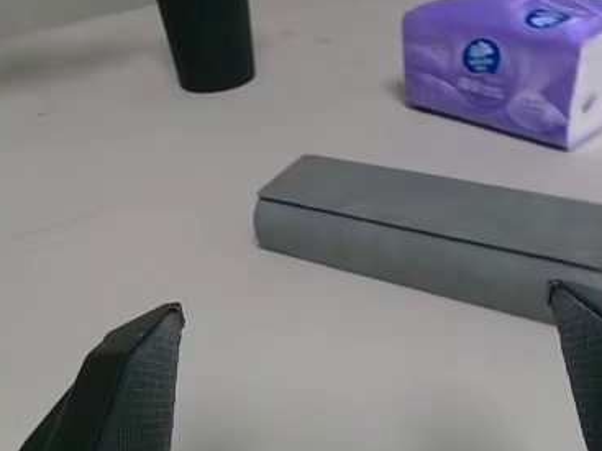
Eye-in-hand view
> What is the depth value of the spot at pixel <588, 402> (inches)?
4.3 in
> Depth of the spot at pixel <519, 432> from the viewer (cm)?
19.1 cm
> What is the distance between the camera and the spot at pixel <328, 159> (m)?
0.316 m
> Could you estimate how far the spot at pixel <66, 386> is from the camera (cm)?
23.8 cm
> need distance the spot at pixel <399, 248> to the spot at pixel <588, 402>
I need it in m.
0.156 m
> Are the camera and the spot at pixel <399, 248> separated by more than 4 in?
yes
